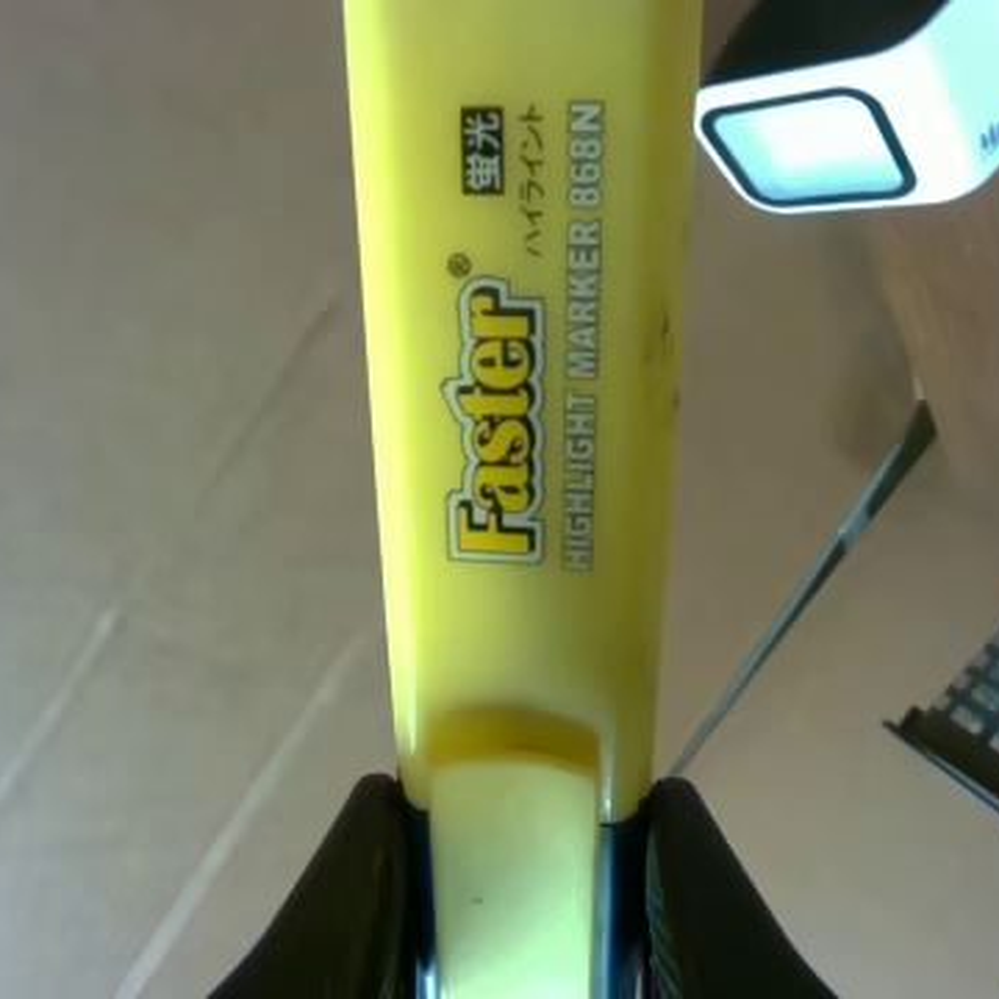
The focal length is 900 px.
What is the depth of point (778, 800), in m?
1.070
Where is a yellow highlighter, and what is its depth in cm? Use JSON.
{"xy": [523, 95], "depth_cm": 6.1}
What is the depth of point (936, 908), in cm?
97.1
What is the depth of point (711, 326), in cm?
65.2
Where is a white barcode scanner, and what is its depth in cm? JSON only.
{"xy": [872, 98], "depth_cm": 36.1}
